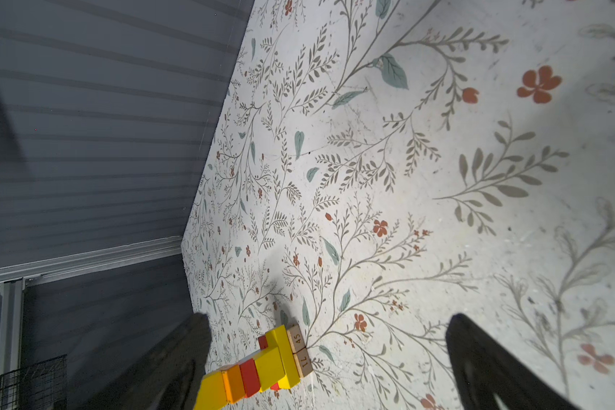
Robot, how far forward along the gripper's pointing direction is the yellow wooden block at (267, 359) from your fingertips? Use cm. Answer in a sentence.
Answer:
Counting only the direction the gripper points, the yellow wooden block at (267, 359) is ahead of the jaw tips by 10.2 cm.
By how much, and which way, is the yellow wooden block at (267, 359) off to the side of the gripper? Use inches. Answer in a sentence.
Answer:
Centering the tool tip on the yellow wooden block at (267, 359) calls for a sideways translation of 2.6 in left.
